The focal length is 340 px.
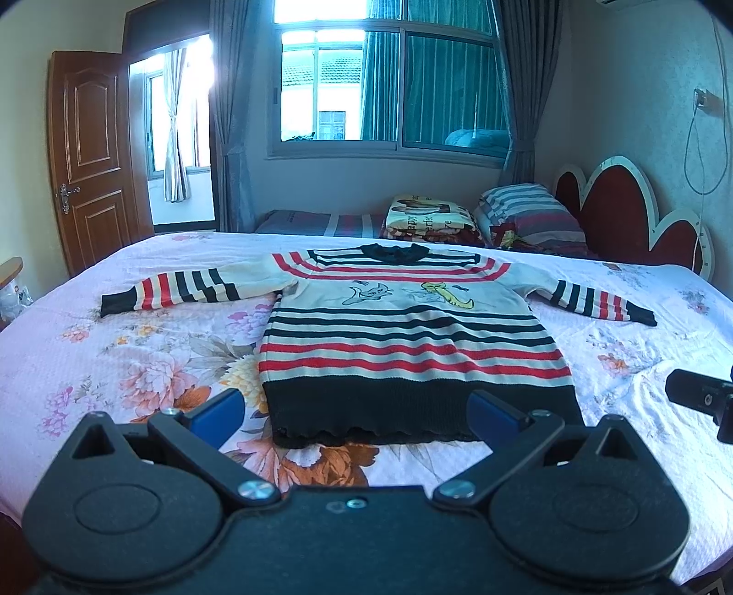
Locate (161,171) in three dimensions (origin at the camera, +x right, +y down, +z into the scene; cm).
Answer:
(-237.3, -167.1, 334.3)

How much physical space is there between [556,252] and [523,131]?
93.6cm

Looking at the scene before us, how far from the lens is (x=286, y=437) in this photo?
31.0 cm

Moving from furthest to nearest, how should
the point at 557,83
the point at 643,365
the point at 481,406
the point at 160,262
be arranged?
the point at 557,83, the point at 160,262, the point at 643,365, the point at 481,406

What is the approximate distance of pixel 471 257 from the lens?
2.478 ft

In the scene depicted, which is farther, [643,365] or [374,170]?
[374,170]

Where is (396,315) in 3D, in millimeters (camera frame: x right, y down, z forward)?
(59, 9, 528)

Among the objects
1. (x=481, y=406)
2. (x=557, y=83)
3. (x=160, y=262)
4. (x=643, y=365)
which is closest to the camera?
(x=481, y=406)

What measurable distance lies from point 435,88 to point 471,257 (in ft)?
6.017

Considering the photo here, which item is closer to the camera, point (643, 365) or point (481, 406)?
point (481, 406)

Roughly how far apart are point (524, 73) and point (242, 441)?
2.420m

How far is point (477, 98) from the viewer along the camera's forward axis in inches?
76.32

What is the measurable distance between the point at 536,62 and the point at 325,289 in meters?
2.230

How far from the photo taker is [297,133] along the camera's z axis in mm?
2100

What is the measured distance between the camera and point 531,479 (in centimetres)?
5.9

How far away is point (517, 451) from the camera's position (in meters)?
0.072

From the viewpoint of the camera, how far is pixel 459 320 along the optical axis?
51.6 cm

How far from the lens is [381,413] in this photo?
0.348m

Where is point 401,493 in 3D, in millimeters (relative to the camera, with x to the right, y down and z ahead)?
(9, 36, 59)

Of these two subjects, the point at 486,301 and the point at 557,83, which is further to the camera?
the point at 557,83

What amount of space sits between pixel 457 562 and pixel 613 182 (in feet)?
6.623

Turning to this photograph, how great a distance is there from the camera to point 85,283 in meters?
0.565

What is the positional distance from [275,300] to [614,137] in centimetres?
204.9
